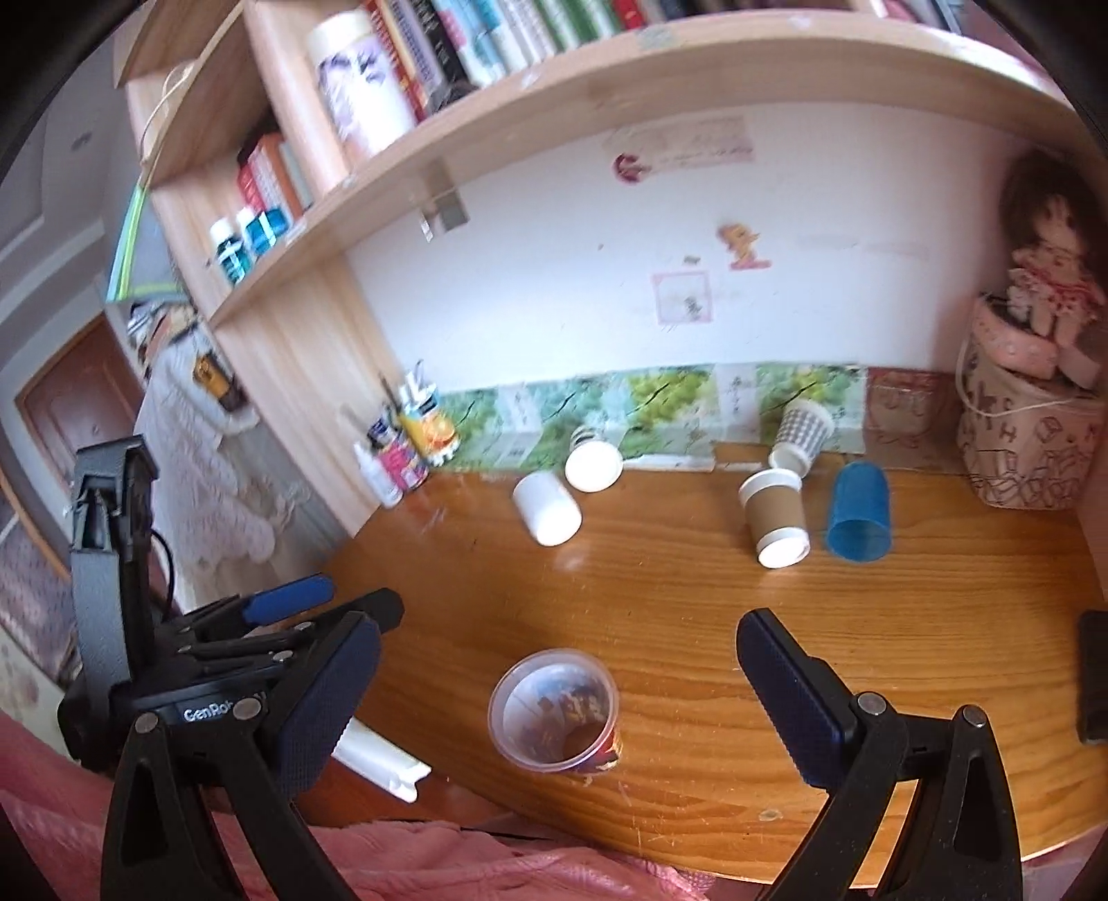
Which side of the white plastic cup @ (548, 508) is the midpoint between the blue cup @ (859, 533) and the white plastic cup @ (548, 508), right or left?
A) right B) left
Answer:
A) right
Suppose a gust pushed the blue cup @ (859, 533) rightward in the camera's view. Would that bring it nearer to the white plastic cup @ (548, 508) side to side?
A) no B) yes
Answer:
A) no
